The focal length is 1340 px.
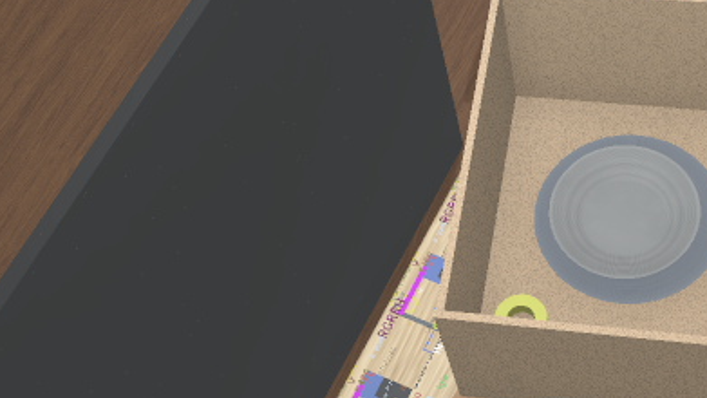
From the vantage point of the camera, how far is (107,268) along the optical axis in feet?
4.92

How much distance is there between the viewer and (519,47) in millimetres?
1554

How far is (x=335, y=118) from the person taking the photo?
1891 millimetres

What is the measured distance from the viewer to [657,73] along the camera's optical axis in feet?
5.06

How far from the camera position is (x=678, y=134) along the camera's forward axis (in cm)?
158.2

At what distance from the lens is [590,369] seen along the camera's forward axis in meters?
1.34

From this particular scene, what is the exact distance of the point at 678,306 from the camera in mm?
1479

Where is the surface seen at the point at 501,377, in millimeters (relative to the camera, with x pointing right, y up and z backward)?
(156, -187, -1405)

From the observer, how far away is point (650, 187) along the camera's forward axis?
1547mm

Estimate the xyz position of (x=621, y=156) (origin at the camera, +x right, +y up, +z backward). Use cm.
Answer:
(31.4, 5.0, -156.0)

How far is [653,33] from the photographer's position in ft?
4.84
